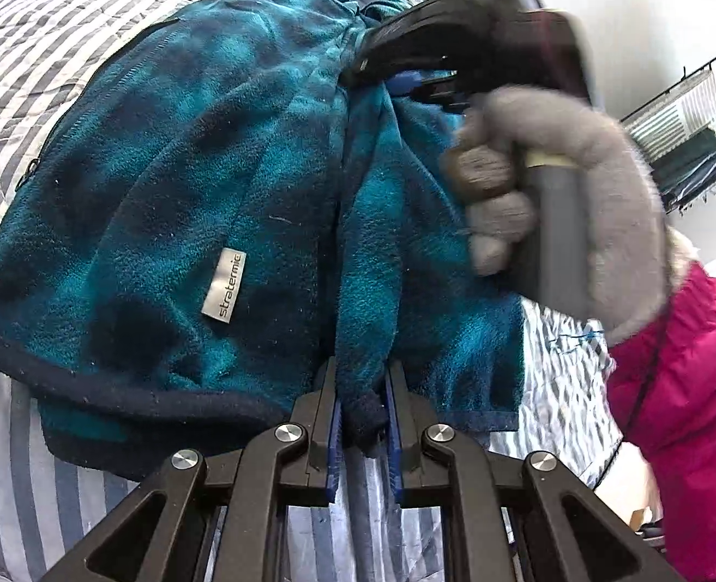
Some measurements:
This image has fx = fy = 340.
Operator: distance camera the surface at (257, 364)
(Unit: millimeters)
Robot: Roughly 127 millimeters.
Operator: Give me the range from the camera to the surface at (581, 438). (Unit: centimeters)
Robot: Its depth is about 32.1 centimeters.
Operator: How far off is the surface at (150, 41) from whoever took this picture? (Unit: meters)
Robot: Roughly 0.145 meters from the viewpoint.
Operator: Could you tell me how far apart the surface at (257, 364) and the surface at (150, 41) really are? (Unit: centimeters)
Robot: Looks like 21.7 centimeters.
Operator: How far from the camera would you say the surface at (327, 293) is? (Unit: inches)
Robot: That's 5.9 inches.
